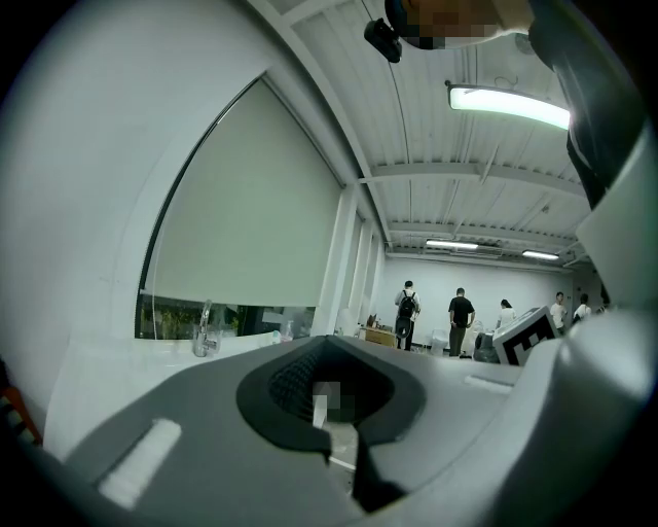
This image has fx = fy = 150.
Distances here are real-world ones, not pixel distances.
The straight-line distance between the spot at (431, 240) and the spot at (198, 254) is 3.94 meters.
In this image, the depth of the spot at (432, 229) is roughly 2.95 meters.
For the spot at (198, 254) versus the spot at (261, 321), closer to the camera is the spot at (198, 254).
The spot at (350, 305) appears at a camera distance of 2.61 meters.
The spot at (431, 240) lies at roughly 3.11 meters from the camera.
The distance between the lens and the spot at (287, 254) is 1.22 meters.
Relative to the camera, the spot at (354, 124) sits at a depth of 1.38 meters.
The distance from the spot at (350, 305) to the spot at (261, 321) is 1.80 meters.
